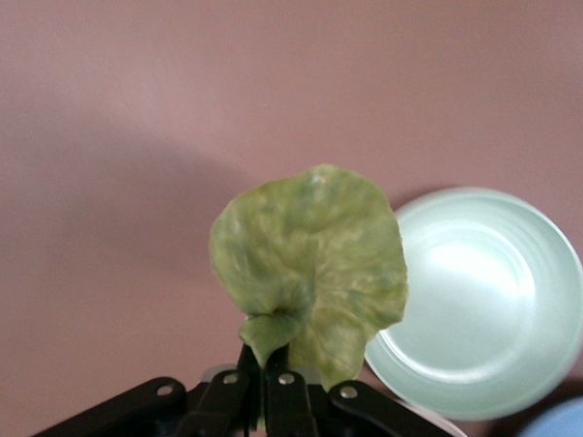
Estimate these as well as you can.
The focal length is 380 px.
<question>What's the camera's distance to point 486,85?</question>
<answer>Roughly 33.6 centimeters from the viewpoint.</answer>
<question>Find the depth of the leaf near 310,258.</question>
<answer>Close to 14.6 centimeters.</answer>
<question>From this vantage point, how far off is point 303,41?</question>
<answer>Point 303,41 sits about 34.2 centimeters away.</answer>
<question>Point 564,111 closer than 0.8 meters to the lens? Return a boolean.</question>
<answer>True</answer>
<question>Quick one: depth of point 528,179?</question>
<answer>That's 33.8 centimeters.</answer>
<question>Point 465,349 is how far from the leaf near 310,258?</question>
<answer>It's about 26.5 centimeters.</answer>
